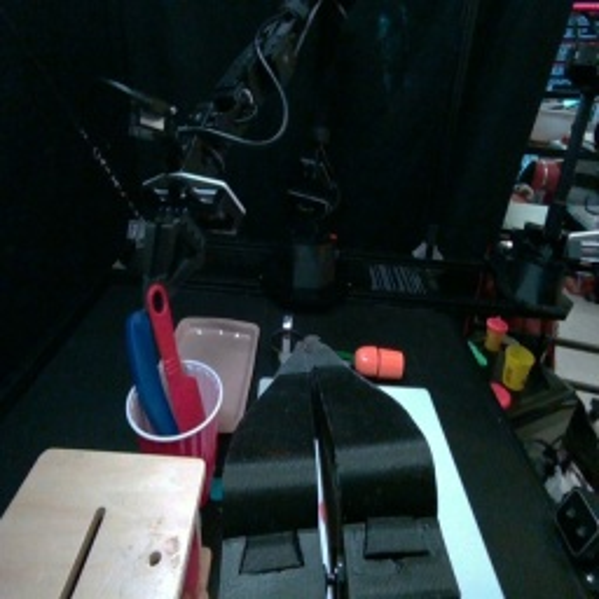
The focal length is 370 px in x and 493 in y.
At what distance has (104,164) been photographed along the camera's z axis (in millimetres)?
765

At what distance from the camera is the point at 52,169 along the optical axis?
0.62 meters

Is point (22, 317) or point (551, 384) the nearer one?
point (22, 317)

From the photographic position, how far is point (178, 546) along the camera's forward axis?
0.909ft

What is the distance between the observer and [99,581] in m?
0.26

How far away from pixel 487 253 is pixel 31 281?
1.00 m

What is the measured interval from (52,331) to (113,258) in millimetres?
232

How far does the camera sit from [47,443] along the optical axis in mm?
472

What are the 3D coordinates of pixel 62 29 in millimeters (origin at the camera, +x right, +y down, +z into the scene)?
(-415, -360, 633)

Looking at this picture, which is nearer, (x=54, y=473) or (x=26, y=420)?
(x=54, y=473)

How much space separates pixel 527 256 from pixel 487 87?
0.31 meters

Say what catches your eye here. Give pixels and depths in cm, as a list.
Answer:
- cup [178,452]: 35.4 cm

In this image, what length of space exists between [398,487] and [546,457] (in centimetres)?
119.3

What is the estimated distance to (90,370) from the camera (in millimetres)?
570

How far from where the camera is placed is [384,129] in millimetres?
886

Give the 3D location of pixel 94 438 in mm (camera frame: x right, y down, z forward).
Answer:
(-272, 133, 481)

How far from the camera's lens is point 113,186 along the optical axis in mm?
812

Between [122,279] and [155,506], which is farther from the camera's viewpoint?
[122,279]
